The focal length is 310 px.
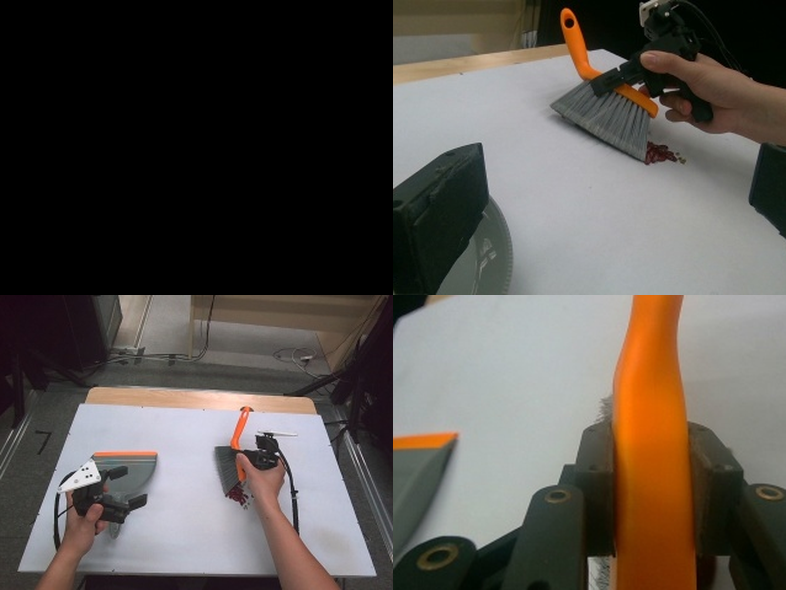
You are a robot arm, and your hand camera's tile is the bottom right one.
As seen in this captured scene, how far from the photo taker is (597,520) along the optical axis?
0.257 ft

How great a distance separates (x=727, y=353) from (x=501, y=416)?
0.556 feet

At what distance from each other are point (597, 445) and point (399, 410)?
35.1 cm

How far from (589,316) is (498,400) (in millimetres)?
97

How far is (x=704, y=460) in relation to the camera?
0.256 feet

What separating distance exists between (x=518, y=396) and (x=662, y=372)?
0.579 feet

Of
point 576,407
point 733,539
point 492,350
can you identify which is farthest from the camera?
point 492,350

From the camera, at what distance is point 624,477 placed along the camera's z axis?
8.4cm

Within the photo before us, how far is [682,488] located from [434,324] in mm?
407

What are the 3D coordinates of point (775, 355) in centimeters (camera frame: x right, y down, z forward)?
(8.6, -4.0, 13.4)

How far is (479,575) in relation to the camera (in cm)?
6.5

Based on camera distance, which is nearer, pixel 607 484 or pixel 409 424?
pixel 607 484

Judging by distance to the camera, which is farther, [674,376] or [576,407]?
[576,407]

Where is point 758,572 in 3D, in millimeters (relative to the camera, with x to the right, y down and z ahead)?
(38, 29, 65)

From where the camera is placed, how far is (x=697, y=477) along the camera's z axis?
0.267 feet

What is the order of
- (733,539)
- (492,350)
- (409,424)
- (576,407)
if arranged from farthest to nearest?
(409,424), (492,350), (576,407), (733,539)

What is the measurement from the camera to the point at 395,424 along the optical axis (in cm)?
36.0

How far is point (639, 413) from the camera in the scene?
8.4 centimetres

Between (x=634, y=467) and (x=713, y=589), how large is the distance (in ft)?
0.235

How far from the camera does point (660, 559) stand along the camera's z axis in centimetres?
8.0

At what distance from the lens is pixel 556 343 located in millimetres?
236

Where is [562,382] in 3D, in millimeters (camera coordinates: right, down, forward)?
(-18, -42, 217)

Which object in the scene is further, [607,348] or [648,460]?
[607,348]
